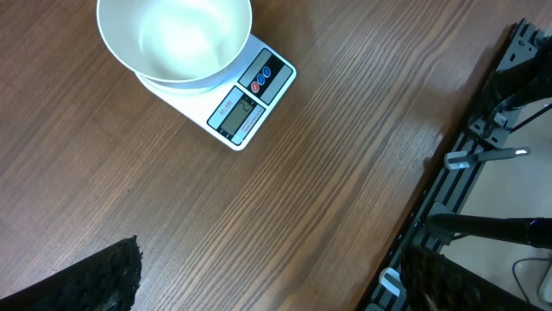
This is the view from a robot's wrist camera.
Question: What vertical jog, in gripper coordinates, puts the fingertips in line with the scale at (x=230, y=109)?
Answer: The gripper should go 0.039 m down.

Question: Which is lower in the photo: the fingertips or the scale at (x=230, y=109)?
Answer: In the photo, the fingertips appear lower than the scale at (x=230, y=109).

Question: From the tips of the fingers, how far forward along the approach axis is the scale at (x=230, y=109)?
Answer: I'd say 0.304 m.

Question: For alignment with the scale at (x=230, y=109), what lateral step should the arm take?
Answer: Probably 0.063 m to the left.

